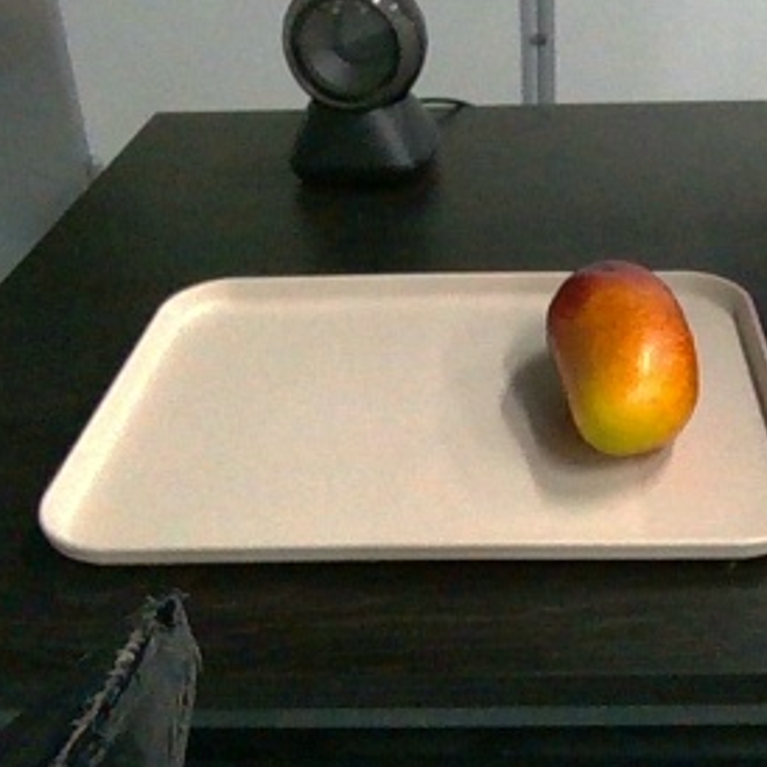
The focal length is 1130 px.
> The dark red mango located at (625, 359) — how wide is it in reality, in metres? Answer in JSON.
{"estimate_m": 0.059}
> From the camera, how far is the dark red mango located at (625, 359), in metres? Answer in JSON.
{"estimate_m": 0.455}
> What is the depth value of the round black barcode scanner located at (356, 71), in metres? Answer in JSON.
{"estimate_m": 0.727}
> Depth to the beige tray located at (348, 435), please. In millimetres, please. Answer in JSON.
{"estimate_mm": 496}
